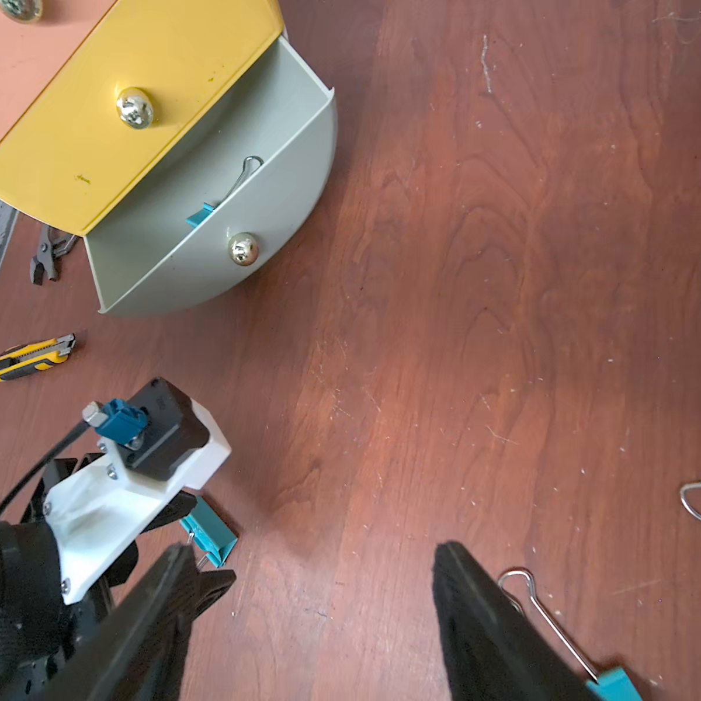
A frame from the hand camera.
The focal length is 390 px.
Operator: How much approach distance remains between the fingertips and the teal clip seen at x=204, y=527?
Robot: 15.3 cm
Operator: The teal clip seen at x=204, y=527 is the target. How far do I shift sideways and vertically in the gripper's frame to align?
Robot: Left: 9.1 cm, then down: 16.8 cm
